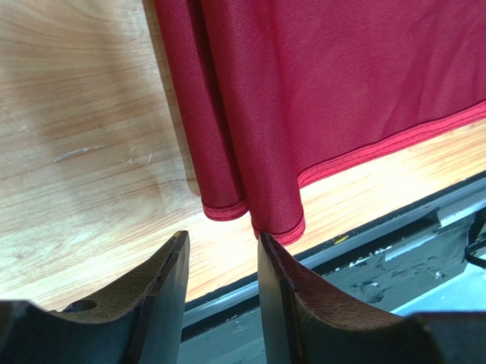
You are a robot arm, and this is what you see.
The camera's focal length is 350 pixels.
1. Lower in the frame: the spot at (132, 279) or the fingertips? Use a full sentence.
In the frame, the spot at (132, 279) appears lower than the fingertips.
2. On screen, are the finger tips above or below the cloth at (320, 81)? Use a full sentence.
In the 2D image, the finger tips are below the cloth at (320, 81).
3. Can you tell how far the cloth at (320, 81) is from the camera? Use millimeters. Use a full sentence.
Looking through the camera, the cloth is about 149 mm away.
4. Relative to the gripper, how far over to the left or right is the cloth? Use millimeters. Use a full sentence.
The off-center distance of the cloth from the gripper centerline is 42 mm to the right.
